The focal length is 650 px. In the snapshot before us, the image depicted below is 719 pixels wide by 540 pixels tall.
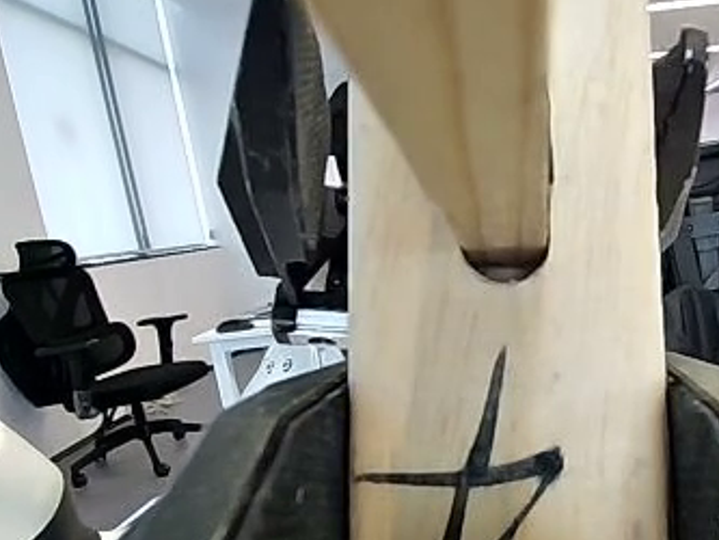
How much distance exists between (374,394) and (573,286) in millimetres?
29

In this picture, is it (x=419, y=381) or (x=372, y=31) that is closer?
(x=372, y=31)

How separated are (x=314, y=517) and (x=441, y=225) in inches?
1.55

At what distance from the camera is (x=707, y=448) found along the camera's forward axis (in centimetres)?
6.7

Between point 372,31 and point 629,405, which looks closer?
point 372,31

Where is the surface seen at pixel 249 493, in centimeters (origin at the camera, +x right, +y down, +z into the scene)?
(-1.1, 2.2, 6.7)

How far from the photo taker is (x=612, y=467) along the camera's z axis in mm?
76

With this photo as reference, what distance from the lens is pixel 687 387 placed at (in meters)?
0.076

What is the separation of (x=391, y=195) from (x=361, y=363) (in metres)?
0.023

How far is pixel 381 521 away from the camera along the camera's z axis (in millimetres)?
80

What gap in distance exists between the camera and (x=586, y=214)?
8.2 cm

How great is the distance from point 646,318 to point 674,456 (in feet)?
0.060

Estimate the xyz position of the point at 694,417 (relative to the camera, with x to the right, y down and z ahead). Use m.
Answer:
(0.040, 0.018, 0.072)

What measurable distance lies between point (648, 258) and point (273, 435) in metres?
0.052

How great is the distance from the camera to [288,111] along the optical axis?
0.402 ft

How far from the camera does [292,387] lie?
9.1 centimetres

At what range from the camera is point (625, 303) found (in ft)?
0.261

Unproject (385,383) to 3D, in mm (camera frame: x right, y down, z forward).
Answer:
(3, 14, 84)

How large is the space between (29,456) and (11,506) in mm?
25

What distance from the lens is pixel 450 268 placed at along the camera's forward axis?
84mm
